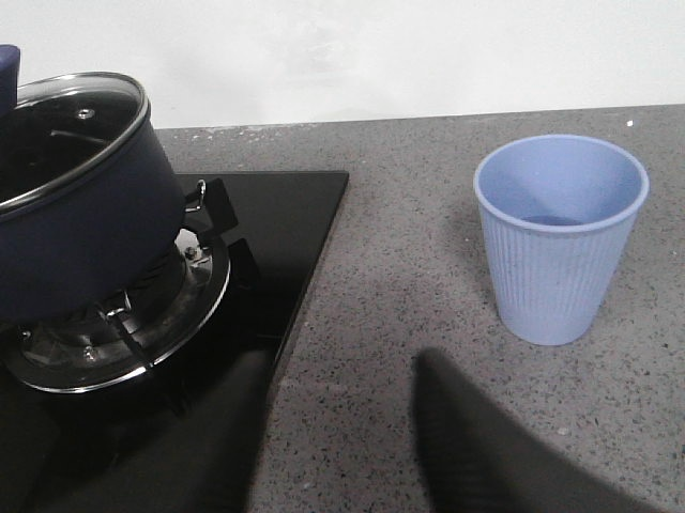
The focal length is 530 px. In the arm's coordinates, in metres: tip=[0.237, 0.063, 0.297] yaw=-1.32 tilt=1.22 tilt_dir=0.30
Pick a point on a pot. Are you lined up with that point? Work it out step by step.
Pot: pixel (93, 202)
Where the gripper would land if lowered vertically: below the image
Error right in the image: about -0.147 m
Error up in the image: about 0.170 m
Image right, in the arm's axes = (cos(yaw), sin(yaw)) = (cos(-1.32), sin(-1.32)) = (0.248, -0.969)
Image up, in the arm's axes = (-sin(yaw), cos(yaw)) = (0.969, 0.248)
Move = error right * image right + error up * image up = -0.147 * (0.248, -0.969) + 0.170 * (0.969, 0.248) = (0.128, 0.185) m
Target = tip + move = (0.237, 0.063) + (0.128, 0.185) = (0.365, 0.248) m
Length of the move = sqrt(0.128^2 + 0.185^2) = 0.225 m
Lined up (within 0.02 m)? 0.225 >= 0.02, so no
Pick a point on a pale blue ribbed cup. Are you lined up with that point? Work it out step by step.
Pale blue ribbed cup: pixel (562, 198)
Where the gripper would land if lowered vertically: below the image
Error right in the image: about 0.115 m
Error up in the image: about 0.187 m
Image right, in the arm's axes = (cos(yaw), sin(yaw)) = (cos(-1.32), sin(-1.32)) = (0.248, -0.969)
Image up, in the arm's axes = (-sin(yaw), cos(yaw)) = (0.969, 0.248)
Move = error right * image right + error up * image up = 0.115 * (0.248, -0.969) + 0.187 * (0.969, 0.248) = (0.210, -0.065) m
Target = tip + move = (0.237, 0.063) + (0.210, -0.065) = (0.447, -0.002) m
Length of the move = sqrt(0.210^2 + (-0.065)^2) = 0.220 m
Lined up (within 0.02 m)? 0.220 >= 0.02, so no
